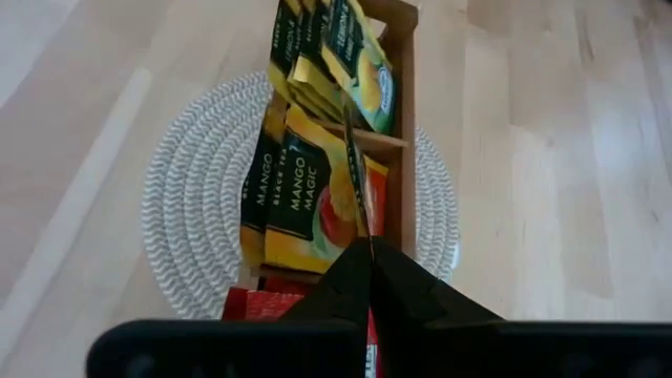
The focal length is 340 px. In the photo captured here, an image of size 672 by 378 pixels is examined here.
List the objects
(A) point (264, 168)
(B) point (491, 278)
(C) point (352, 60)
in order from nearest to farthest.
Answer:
(A) point (264, 168) < (C) point (352, 60) < (B) point (491, 278)

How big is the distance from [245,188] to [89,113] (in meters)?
0.133

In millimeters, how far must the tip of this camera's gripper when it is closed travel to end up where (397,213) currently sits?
67

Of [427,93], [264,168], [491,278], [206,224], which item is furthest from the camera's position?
[427,93]

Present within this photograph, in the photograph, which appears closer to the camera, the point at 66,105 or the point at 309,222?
the point at 309,222

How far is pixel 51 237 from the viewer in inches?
6.66

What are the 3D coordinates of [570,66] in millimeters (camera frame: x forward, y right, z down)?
(351, 242, -131)

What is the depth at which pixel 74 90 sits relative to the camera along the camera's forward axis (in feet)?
0.646

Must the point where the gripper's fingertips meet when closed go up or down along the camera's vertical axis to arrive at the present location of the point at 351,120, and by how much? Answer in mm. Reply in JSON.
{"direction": "up", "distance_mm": 54}

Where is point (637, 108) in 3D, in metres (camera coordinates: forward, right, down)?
(0.361, 0.321, -0.090)

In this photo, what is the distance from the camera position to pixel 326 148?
0.150 meters

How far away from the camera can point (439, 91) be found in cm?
28.3

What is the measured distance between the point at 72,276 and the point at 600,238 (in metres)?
0.366

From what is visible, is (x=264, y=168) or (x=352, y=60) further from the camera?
(x=352, y=60)

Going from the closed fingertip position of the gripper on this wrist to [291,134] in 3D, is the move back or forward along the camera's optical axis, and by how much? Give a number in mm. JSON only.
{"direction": "forward", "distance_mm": 30}

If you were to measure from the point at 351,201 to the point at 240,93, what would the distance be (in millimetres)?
121

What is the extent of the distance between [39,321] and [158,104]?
129 millimetres

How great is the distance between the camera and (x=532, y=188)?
276 mm

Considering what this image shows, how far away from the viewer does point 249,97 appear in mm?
226

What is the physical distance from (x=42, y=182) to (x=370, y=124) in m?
0.174

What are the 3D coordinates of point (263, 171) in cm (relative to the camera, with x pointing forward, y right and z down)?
(13.6, -3.0, -0.8)

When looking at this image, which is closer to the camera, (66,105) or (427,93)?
(66,105)

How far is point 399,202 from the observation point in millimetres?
174

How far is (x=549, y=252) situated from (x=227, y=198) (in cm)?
23.8

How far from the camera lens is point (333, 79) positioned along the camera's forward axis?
161 millimetres

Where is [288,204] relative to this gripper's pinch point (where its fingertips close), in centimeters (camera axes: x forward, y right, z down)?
(2.4, -3.0, -1.4)

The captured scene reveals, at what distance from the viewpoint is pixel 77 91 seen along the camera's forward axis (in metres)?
0.197
